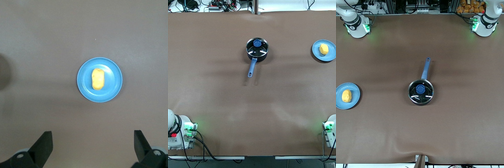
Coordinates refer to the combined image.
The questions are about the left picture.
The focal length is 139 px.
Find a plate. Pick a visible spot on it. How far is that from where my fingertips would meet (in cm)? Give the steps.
Where the fingertips would meet: at (93, 133), depth ~ 16.4 cm
Plate: at (113, 91), depth ~ 61.9 cm
Ahead = object depth - fingertip depth = 61.9 - 16.4 = 45.5 cm
Right of the fingertips ~ 5.7 cm
Down from the fingertips ~ -2.2 cm
Straight-line distance = sqrt(ahead**2 + right**2 + down**2) = sqrt(45.5**2 + 5.7**2 + (-2.2)**2) = 45.9 cm
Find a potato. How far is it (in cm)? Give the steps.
Position in the image: (98, 79)
Edges: (98, 68), (98, 90)
Span in the image = 90 - 68 = 22 px
True span ~ 9.0 cm
Depth = focal length * true span / span in the image = 139 * 9.0 / 22 = 56.9 cm
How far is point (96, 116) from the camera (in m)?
0.644
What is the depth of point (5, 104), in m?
0.638
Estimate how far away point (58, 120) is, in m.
0.646
